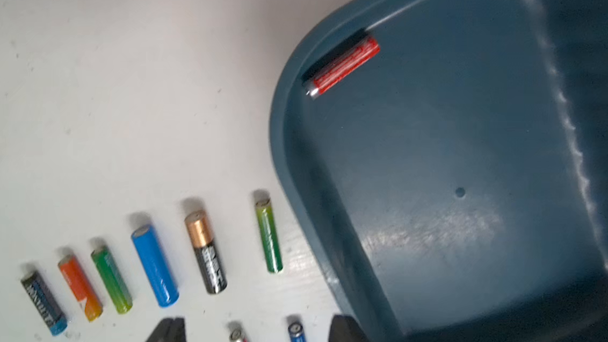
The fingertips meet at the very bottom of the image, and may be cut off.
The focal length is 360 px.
How far should you strafe to line up with the storage box at (477, 145)? [centimetres] right by 12.3
